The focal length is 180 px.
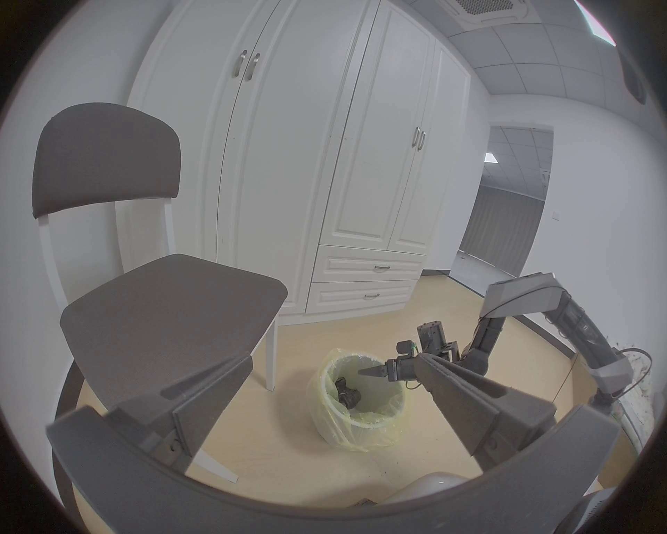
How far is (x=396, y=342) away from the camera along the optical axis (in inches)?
37.52

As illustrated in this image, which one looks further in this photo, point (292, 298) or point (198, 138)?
point (292, 298)

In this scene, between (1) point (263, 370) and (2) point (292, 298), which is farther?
(2) point (292, 298)

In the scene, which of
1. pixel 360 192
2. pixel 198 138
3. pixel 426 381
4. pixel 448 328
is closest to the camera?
pixel 426 381

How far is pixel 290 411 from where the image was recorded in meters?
0.49

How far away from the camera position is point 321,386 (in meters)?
0.39

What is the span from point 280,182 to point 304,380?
74.3 centimetres

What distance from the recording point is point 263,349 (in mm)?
719

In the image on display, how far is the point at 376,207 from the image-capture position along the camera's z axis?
80.5 cm

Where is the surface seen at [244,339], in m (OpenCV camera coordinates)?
(-0.132, 0.105, 0.239)

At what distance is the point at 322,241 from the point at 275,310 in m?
0.48

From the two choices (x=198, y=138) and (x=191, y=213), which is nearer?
(x=198, y=138)

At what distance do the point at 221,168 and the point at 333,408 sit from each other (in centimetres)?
75.1

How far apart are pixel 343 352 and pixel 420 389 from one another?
1.583 ft

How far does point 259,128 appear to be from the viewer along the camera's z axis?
1.558 ft

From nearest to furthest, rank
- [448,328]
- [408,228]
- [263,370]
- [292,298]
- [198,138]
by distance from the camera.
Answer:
[198,138] → [263,370] → [292,298] → [408,228] → [448,328]

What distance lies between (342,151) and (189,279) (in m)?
0.66

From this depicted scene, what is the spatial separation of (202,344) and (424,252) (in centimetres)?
122.2

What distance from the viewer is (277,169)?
0.56 meters

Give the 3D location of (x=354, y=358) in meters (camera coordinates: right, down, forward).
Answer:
(0.060, 0.272, 0.505)

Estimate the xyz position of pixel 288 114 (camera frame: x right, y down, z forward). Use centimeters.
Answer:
(-15.3, -52.2, 48.7)

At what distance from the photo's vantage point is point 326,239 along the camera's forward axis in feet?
2.53

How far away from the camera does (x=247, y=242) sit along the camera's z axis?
0.63 m
